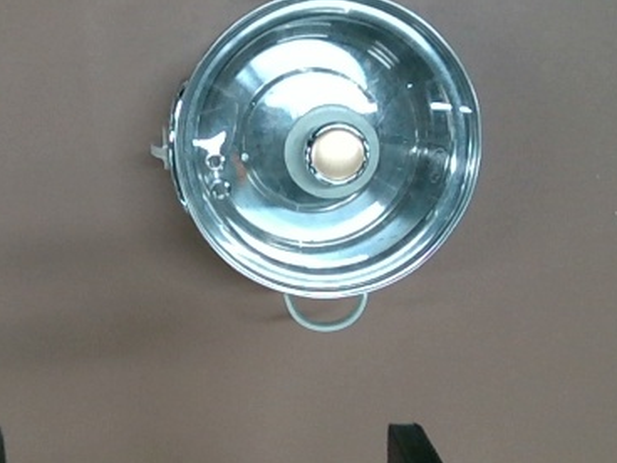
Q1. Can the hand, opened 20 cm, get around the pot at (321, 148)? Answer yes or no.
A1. no

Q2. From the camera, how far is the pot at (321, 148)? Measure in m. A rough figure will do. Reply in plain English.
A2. From the viewpoint of this photo, the pot at (321, 148) is 0.46 m away.

